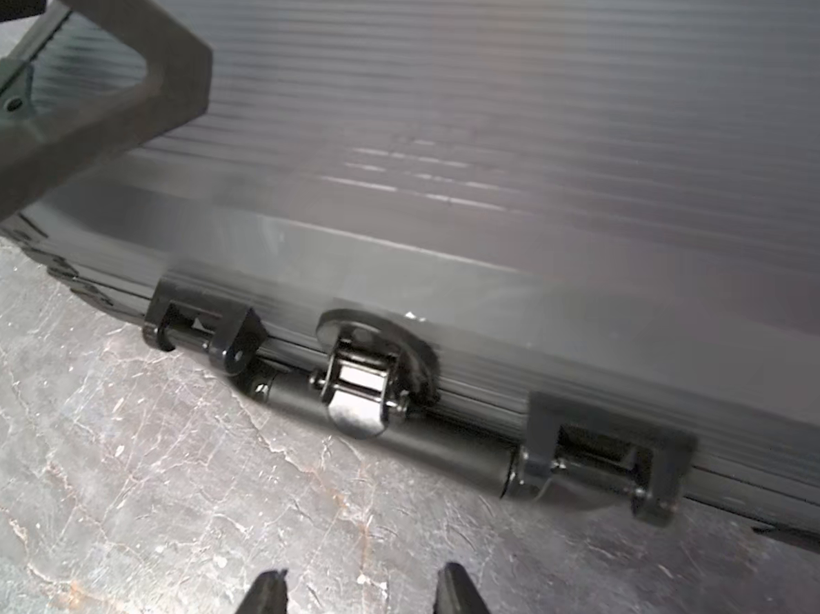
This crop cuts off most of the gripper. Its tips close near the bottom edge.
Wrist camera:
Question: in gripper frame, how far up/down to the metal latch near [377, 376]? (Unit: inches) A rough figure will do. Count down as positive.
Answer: -1

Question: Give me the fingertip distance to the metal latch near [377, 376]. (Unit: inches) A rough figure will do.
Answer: 2

